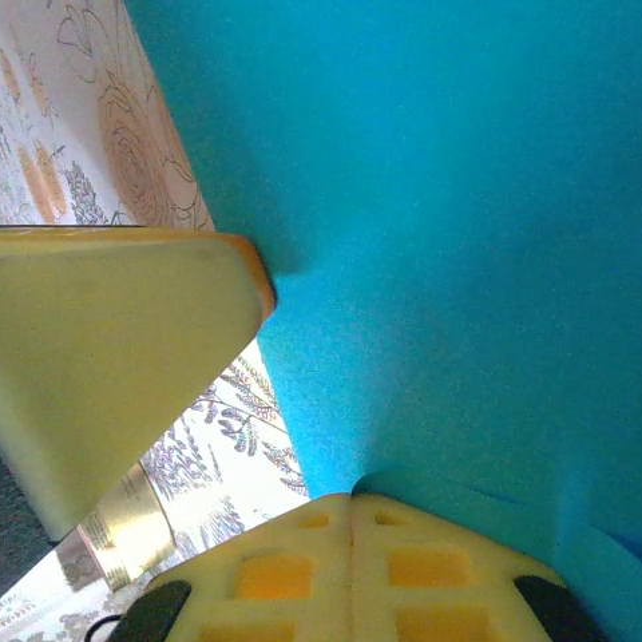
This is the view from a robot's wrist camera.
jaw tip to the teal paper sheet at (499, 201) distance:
7 cm
